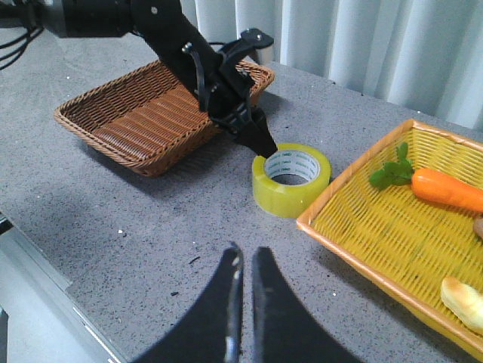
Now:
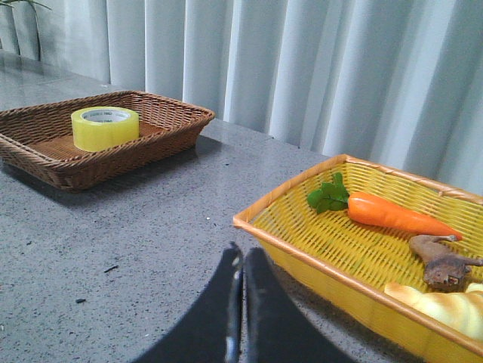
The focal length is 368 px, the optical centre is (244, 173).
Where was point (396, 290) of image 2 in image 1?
[453, 288]
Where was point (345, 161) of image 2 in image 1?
[412, 127]
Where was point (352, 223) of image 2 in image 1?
[415, 198]
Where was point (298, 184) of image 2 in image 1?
[360, 168]
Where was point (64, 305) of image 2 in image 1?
[162, 298]
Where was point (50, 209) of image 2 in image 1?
[135, 197]
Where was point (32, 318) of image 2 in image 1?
[140, 310]
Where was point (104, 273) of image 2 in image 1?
[189, 264]
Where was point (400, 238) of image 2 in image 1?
[465, 215]
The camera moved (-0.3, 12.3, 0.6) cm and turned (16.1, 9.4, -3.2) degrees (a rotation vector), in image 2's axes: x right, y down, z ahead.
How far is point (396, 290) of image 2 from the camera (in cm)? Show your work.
Match in image 1: (453, 288)
Lens distortion: small
With the camera's turn undone = (453, 288) rotated by (-16.1, -9.4, 3.2) degrees = (392, 412)
Shift in y = 412 - 290 = 122 px
Pixels from centre = 412 - 173 = 239 px
Depth = (focal length * move down - pixels from centre * move ahead) / shift = (368 * 12.3 - 239 * 0.6) / 122 = (4526.4 - 143.4) / 122 = 4383 / 122 = 35.9 cm
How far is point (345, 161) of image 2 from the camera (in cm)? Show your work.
Match in image 1: (412, 127)
Lens distortion: small
With the camera's turn undone = (412, 127) rotated by (-16.1, -9.4, 3.2) degrees = (344, 238)
Shift in y = 238 - 161 = 77 px
Pixels from centre = 238 - 173 = 65 px
Depth = (focal length * move down - pixels from centre * move ahead) / shift = (368 * 12.3 - 65 * 0.6) / 77 = (4526.4 - 39) / 77 = 4487.4 / 77 = 58.3 cm
